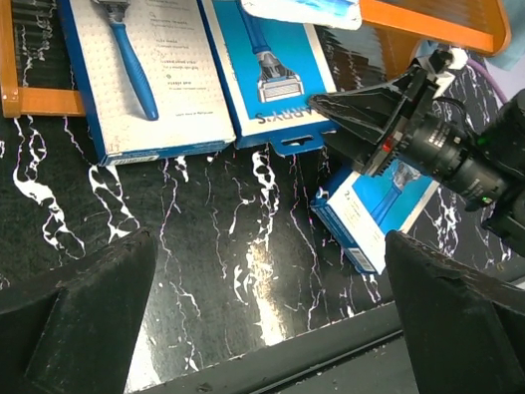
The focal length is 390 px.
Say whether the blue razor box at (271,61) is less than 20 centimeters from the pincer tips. No.
